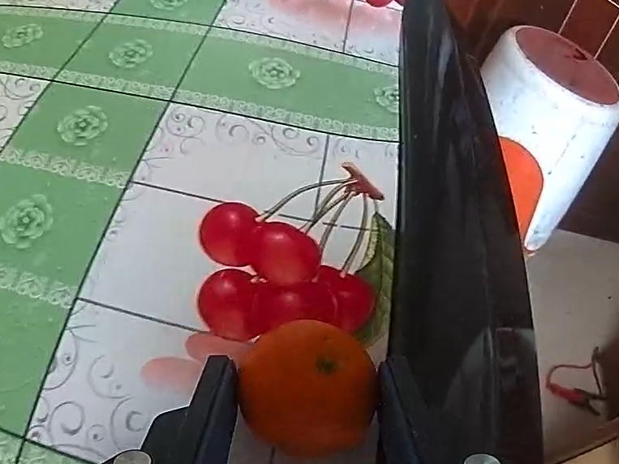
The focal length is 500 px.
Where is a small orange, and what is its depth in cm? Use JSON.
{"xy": [307, 382], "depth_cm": 11.1}
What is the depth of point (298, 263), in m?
0.161
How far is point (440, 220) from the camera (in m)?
0.174
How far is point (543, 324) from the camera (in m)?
1.085
